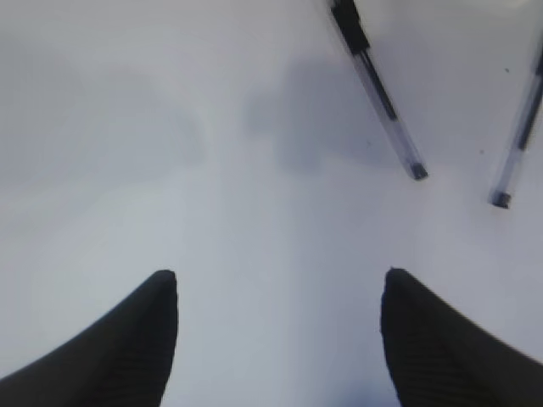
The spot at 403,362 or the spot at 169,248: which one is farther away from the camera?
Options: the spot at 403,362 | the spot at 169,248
the spot at 169,248

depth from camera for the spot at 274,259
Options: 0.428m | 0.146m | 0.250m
0.250m

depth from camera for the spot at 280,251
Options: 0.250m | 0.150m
0.250m

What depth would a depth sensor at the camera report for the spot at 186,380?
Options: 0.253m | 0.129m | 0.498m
0.253m

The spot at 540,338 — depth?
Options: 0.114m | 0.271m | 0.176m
0.271m

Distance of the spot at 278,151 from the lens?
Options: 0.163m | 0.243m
0.243m

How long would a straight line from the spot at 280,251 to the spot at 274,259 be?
0.006m

